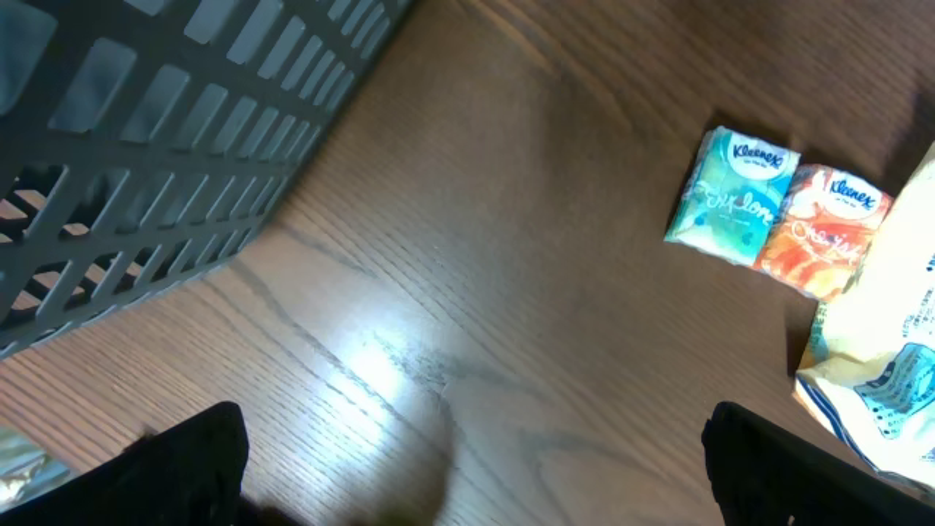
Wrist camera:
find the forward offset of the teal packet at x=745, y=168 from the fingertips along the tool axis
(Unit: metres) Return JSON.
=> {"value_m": 0.207}
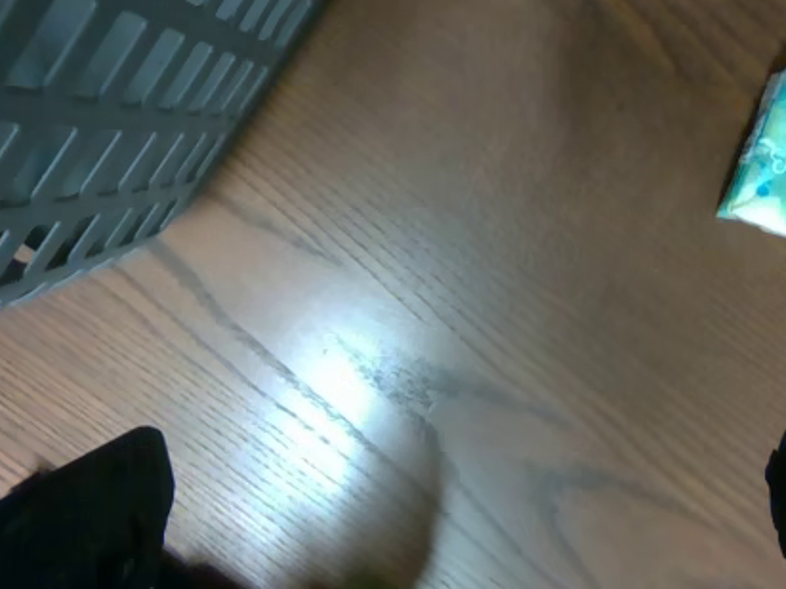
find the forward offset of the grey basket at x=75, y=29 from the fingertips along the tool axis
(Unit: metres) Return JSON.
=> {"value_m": 0.089}
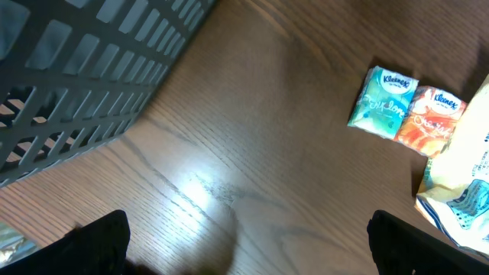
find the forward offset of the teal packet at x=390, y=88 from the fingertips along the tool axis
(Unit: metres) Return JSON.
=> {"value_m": 0.207}
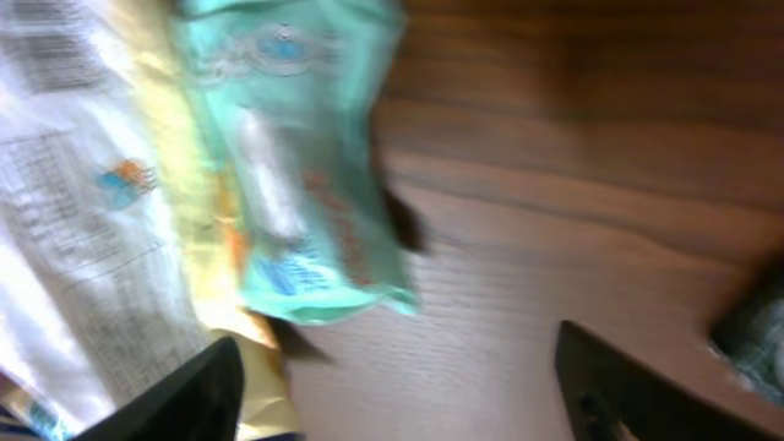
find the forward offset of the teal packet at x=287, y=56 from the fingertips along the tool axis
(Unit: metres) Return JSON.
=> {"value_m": 0.047}
